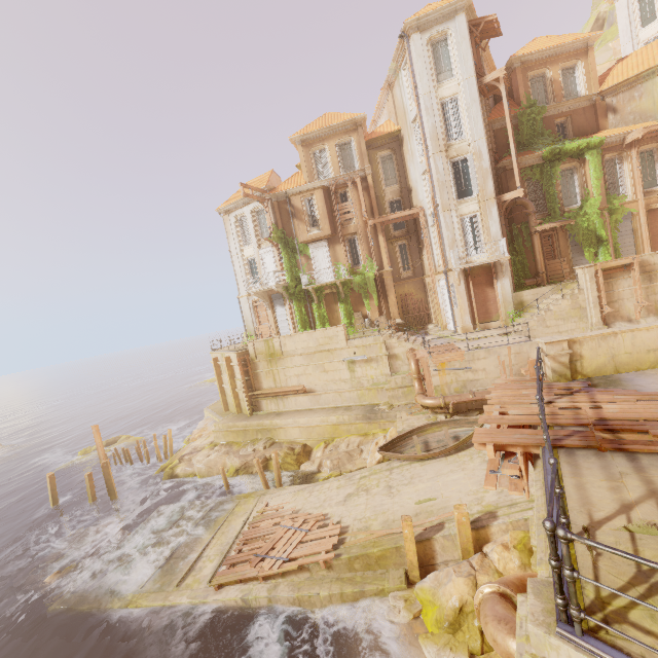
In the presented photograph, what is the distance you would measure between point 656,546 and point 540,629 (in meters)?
1.78

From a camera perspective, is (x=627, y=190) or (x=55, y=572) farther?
(x=627, y=190)

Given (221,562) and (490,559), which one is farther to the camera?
(221,562)

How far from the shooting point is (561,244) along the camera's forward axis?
2338cm

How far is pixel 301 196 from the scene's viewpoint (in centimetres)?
2762

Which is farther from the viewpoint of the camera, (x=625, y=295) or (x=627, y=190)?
(x=627, y=190)

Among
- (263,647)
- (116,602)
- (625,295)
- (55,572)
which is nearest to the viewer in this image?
(263,647)

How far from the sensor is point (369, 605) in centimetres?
1100

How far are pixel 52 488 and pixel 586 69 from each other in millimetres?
49241

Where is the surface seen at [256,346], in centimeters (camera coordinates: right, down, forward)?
(-565, 140, 2564)

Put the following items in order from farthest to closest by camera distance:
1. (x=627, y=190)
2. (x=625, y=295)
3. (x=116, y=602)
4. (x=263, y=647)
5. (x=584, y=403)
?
(x=627, y=190) → (x=625, y=295) → (x=116, y=602) → (x=263, y=647) → (x=584, y=403)

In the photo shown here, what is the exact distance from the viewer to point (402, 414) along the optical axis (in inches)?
770

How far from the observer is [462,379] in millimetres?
17703

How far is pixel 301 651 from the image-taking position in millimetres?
10656

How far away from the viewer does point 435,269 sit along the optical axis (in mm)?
25875

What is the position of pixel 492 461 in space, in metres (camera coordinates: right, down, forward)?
(3.46, 2.79, 6.95)

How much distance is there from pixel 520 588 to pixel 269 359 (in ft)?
70.4

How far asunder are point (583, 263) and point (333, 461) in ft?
73.0

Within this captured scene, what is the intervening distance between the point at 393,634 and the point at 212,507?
1270 cm

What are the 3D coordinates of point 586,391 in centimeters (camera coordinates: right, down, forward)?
(601, 145, 768)

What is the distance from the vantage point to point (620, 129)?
23.4 metres

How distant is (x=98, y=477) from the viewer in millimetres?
29703

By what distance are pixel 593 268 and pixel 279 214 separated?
73.7ft
